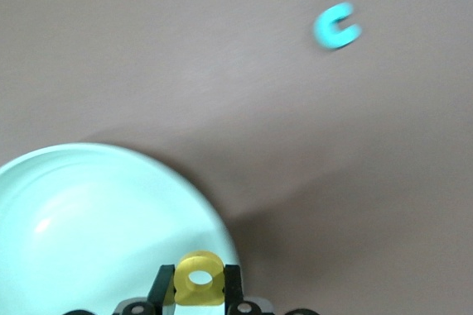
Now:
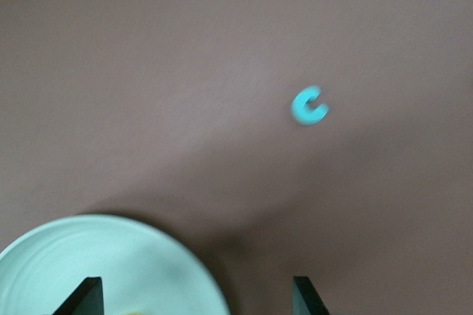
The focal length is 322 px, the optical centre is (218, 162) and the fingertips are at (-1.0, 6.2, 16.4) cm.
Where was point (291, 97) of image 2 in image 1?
[314, 16]
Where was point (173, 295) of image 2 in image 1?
[174, 242]
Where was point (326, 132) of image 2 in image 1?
[356, 59]
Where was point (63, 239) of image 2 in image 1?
[55, 169]
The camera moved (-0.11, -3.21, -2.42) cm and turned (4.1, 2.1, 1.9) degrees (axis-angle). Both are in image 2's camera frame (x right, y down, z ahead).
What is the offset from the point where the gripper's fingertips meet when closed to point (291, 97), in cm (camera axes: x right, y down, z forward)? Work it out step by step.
Same point in image 1: (314, 16)
Lens distortion: small
Corrected for the turn = (314, 16) rotated by (-4.1, -2.1, -1.9) degrees = (294, 41)
Parallax in y = 41 - 97 = -56 px
Pixels from centre = 41 - 162 = -121 px
Depth = (focal length * move down - pixels from centre * move ahead) / parallax = (322 * (-3.21) - (-121) * (-2.42)) / (-56) = (-1033.62 - 292.82) / (-56) = -1326.44 / (-56) = 23.7 cm
Right of the camera = (x - centre x) * depth / focal length = (291 - 218) * 23.7 / 322 = 5.4 cm
Down from the camera = (y - centre y) * depth / focal length = (97 - 162) * 23.7 / 322 = -4.8 cm
Offset = (right, down, depth) - fingertips = (5.4, -4.8, 23.7) - (-1.0, 6.2, 16.4) = (6.4, -11.0, 7.3) cm
If I closed now, would that point be between the fingertips? no
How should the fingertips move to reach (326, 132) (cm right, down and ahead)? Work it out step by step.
Same point in image 1: (356, 59)
Lens distortion: small
Corrected for the turn = (356, 59) rotated by (-4.1, -2.1, -1.9) degrees = (337, 81)
Parallax in y = 81 - 132 = -51 px
Pixels from centre = 81 - 162 = -81 px
Depth = (focal length * move down - pixels from centre * move ahead) / parallax = (322 * (-3.21) - (-81) * (-2.42)) / (-51) = (-1033.62 - 196.02) / (-51) = -1229.64 / (-51) = 24.1 cm
Right of the camera = (x - centre x) * depth / focal length = (326 - 218) * 24.1 / 322 = 8.1 cm
Down from the camera = (y - centre y) * depth / focal length = (132 - 162) * 24.1 / 322 = -2.2 cm
Offset = (right, down, depth) - fingertips = (8.1, -2.2, 24.1) - (-1.0, 6.2, 16.4) = (9.1, -8.4, 7.7) cm
If I closed now, would that point be between the fingertips? no
